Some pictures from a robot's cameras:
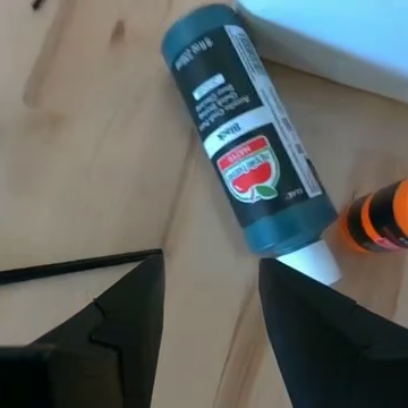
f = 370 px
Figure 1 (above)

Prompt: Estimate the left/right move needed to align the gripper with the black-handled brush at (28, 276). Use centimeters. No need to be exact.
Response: 10 left

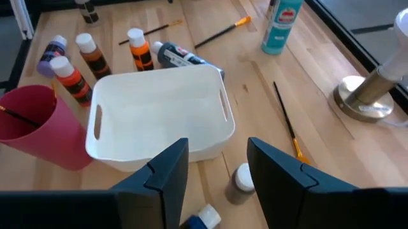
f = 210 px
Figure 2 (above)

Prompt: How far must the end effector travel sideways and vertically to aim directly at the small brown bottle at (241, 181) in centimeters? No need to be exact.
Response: 3 right; 9 down

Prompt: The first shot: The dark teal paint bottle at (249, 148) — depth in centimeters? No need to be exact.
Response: 18

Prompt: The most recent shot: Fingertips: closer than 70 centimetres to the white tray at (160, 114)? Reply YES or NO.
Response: YES

